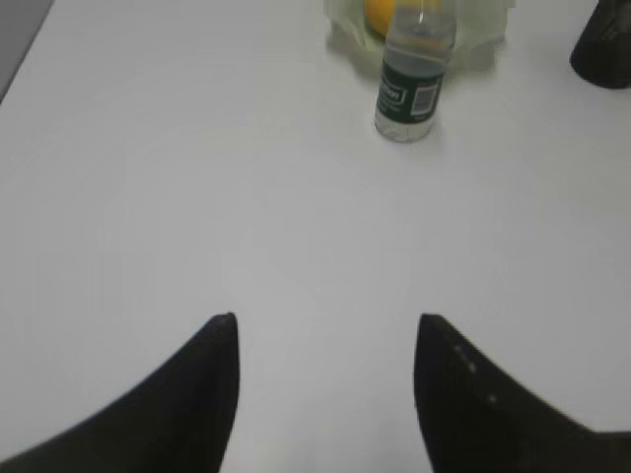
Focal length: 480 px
Which direction and how far sideways to align the fingertips with the bottle at (421, 33)?
(A) right 8.1 cm
(B) left 8.1 cm

A

Self-check: in my camera frame, up or down to aim at the bottle at (421, 33)?
(A) down
(B) up

B

How far forward, along the gripper's axis, is the bottle at (421, 33) from the tips of the jaws?
(A) 10.3 cm
(B) 18.4 cm
(C) 32.6 cm

C

